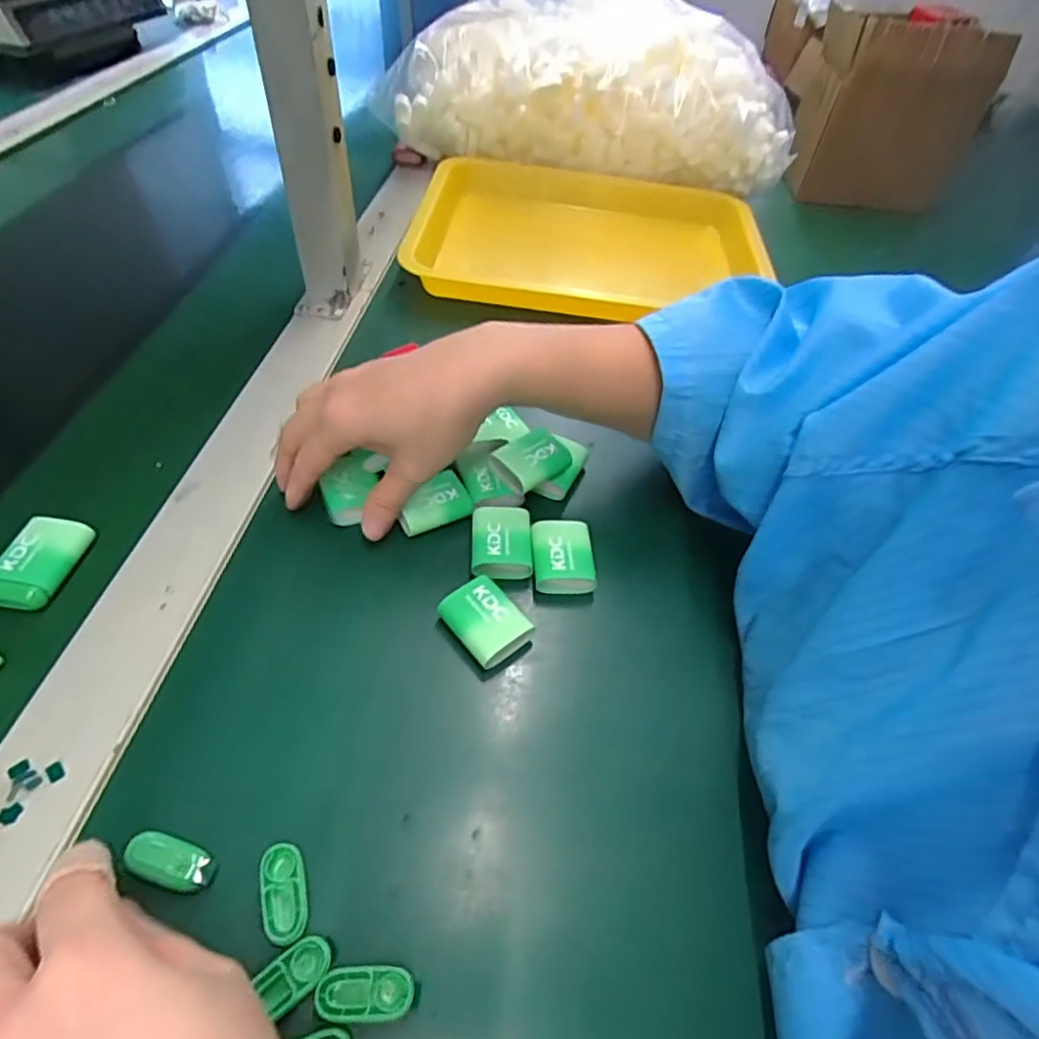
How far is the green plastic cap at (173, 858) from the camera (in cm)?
24.1
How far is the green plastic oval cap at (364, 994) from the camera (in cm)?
22.2
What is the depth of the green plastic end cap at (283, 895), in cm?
23.9
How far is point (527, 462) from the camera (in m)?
0.371
